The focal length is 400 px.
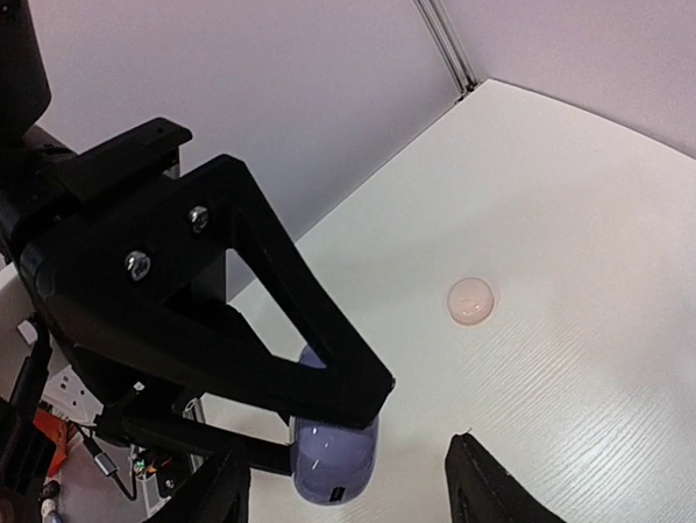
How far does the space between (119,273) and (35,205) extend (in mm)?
31

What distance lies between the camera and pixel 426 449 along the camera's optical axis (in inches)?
13.61

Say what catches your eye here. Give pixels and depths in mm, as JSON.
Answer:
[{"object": "pale pink round case", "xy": [471, 299], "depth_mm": 396}, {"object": "round lavender charging case", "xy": [336, 452], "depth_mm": 87}]

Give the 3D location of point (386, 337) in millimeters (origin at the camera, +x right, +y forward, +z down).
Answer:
(44, 445, 86)

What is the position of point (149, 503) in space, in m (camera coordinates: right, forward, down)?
(-0.300, 0.476, 0.371)

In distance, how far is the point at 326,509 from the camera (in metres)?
0.357

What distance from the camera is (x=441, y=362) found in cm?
39.0

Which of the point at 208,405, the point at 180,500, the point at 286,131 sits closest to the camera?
the point at 180,500

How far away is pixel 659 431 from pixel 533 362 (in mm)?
138

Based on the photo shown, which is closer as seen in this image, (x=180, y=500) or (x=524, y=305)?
(x=180, y=500)

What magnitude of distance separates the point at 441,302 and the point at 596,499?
0.263m

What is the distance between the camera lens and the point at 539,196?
435 mm

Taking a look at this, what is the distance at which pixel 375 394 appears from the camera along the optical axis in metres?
0.088

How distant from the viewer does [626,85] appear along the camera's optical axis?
36.3 cm

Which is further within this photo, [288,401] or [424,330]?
[424,330]

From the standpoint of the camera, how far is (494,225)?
44.8 centimetres

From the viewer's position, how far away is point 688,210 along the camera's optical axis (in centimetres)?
31.2

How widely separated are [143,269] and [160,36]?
0.517 meters
